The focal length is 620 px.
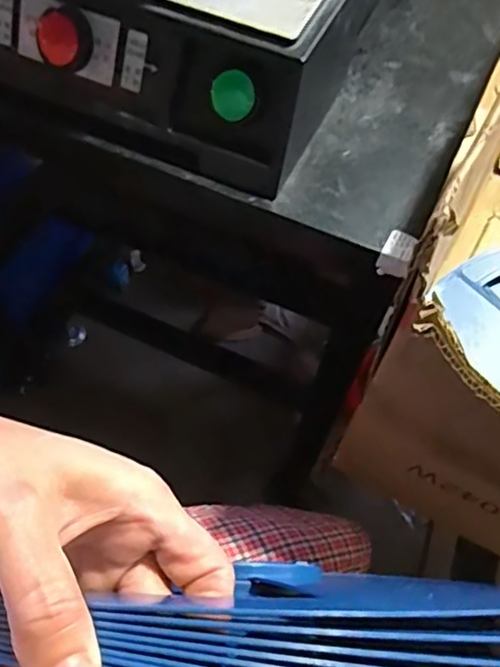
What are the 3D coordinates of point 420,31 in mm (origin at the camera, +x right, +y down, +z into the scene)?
(154, -273, 626)

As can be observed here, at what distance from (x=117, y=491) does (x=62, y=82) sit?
0.42 meters

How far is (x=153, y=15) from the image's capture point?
48.2 centimetres

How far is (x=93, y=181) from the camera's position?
32.39 inches

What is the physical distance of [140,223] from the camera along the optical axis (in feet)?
3.02

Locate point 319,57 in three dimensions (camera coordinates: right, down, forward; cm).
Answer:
(4.7, -19.5, 48.4)

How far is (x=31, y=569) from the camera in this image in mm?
163

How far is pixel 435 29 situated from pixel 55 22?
0.35 m

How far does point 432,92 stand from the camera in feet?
1.89

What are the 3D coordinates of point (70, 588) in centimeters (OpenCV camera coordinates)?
(-5.1, 7.2, 16.5)

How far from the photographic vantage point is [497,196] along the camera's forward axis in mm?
839

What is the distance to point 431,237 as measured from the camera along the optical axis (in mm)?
353

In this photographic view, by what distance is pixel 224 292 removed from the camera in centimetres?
123.7

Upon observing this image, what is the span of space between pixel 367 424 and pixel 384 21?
380 millimetres

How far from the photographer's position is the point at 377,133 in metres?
0.55
